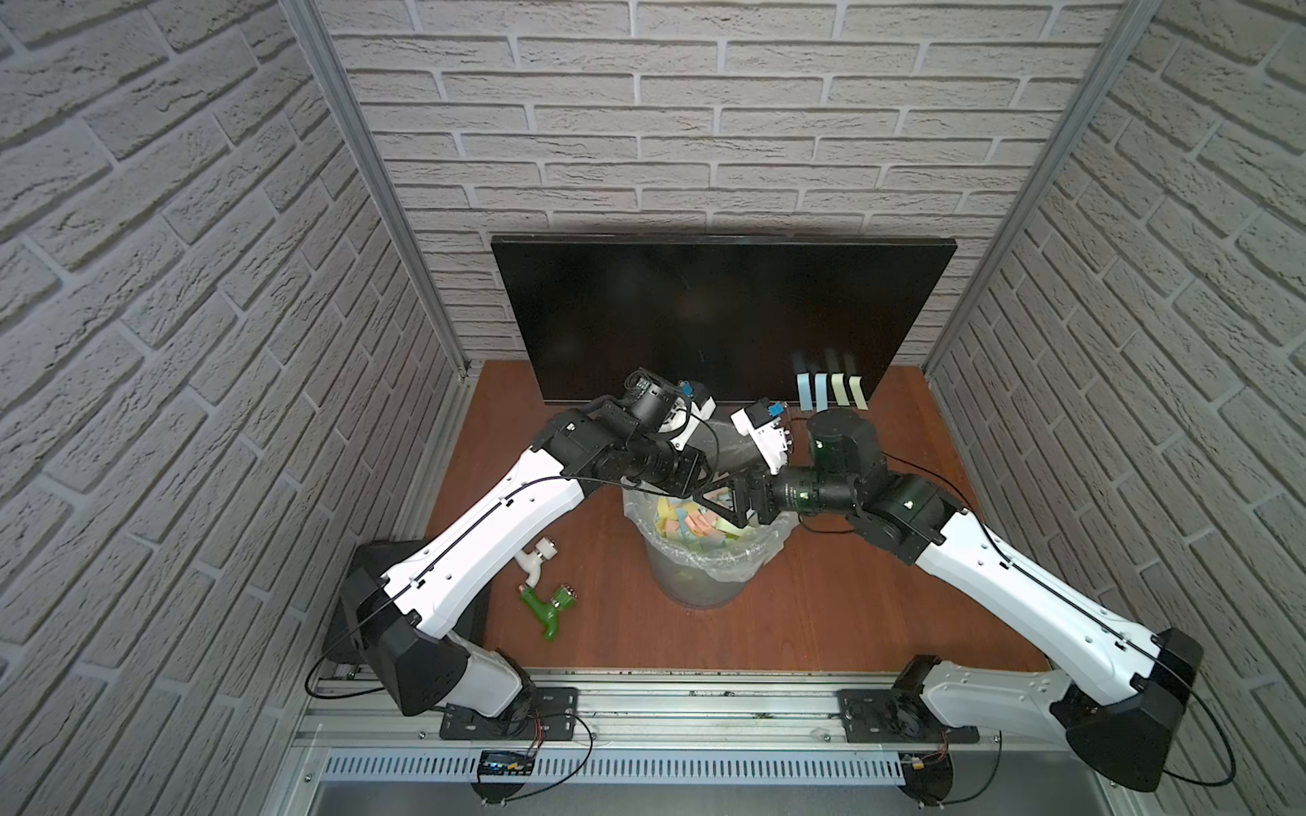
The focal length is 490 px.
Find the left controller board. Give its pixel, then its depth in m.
(490, 762), 0.734 m
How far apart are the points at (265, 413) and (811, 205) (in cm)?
94.9
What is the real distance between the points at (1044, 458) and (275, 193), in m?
1.289
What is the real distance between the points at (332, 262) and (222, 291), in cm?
21.6
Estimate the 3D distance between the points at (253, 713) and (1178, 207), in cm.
140.1
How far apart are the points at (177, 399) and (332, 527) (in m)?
0.327
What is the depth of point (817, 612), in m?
0.860
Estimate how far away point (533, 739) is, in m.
0.729
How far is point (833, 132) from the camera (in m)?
0.845
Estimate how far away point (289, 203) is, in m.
0.697
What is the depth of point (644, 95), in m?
0.800
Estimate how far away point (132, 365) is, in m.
0.493
